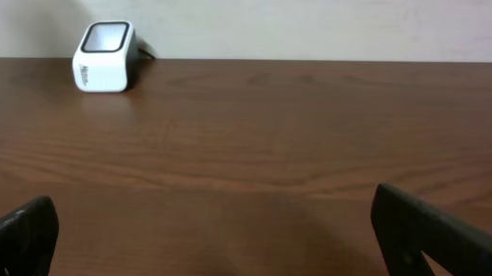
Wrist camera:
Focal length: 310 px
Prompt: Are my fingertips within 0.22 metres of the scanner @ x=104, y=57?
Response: No.

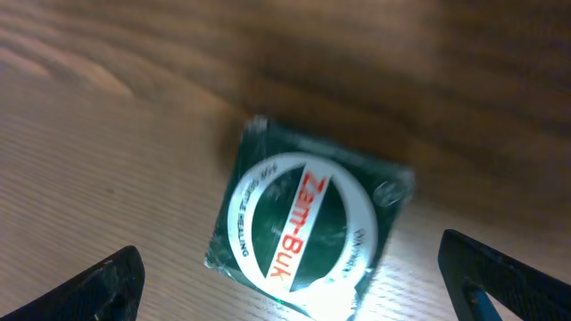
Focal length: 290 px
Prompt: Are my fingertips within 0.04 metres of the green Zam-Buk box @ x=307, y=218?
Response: Yes.

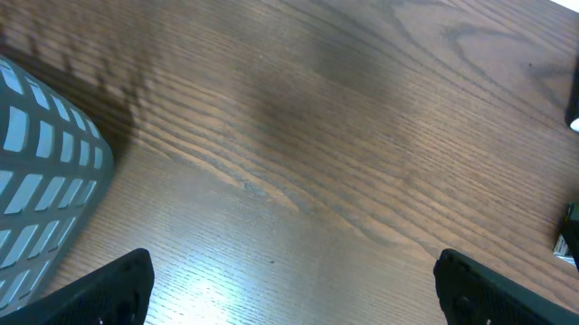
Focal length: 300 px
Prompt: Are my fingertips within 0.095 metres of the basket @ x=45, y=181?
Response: No.

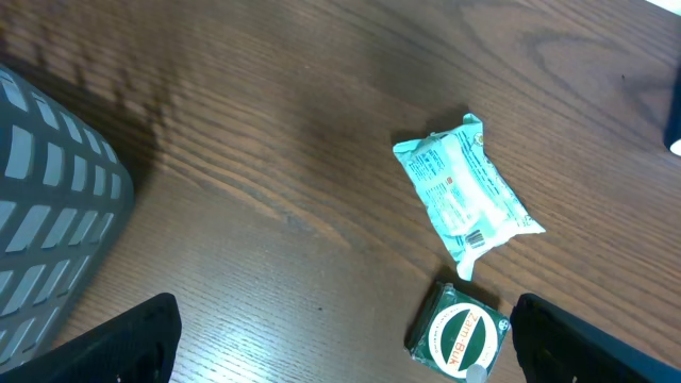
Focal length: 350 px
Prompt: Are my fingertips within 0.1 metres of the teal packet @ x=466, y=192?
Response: No.

